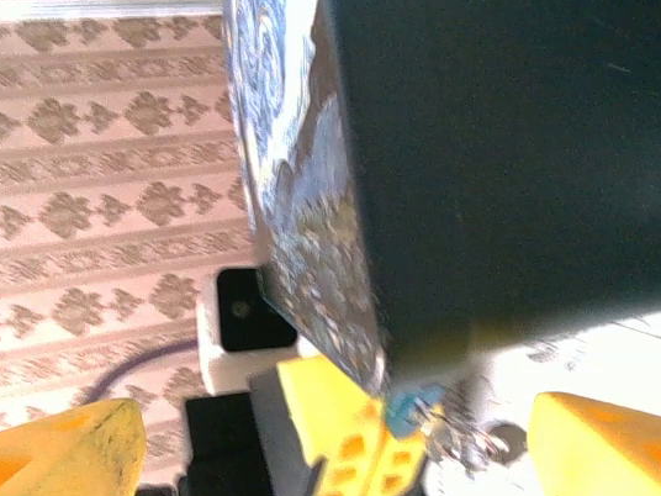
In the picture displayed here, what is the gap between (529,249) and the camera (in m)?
0.082

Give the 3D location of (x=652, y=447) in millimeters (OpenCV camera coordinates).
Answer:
(48, 29, 71)

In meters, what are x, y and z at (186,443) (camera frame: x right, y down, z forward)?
(-0.056, 0.077, 0.190)

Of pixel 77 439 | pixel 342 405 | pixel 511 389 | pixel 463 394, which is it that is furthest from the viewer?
pixel 463 394

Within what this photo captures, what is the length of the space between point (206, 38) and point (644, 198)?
795mm

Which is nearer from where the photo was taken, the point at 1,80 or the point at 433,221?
the point at 433,221

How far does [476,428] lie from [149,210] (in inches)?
25.13

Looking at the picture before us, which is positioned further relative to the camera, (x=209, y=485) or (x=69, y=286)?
(x=69, y=286)

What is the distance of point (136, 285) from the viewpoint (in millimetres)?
717

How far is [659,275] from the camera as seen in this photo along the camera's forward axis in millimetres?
87

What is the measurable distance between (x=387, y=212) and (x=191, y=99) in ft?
2.453

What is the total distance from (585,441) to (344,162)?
5.9 cm

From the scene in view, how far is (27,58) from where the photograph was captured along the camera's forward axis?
0.700m

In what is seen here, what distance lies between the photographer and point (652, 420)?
0.077 metres

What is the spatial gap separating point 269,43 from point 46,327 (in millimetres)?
708

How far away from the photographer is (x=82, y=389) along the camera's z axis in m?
0.691

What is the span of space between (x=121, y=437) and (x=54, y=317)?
0.703m

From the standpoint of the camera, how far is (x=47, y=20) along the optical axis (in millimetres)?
709

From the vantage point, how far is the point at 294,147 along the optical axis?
11.2cm

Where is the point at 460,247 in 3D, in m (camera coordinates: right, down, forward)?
(0.022, 0.000, 0.080)

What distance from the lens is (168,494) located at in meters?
0.245

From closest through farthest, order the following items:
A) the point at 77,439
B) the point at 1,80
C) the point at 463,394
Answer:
the point at 77,439
the point at 463,394
the point at 1,80

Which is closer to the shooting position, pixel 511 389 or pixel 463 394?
pixel 511 389
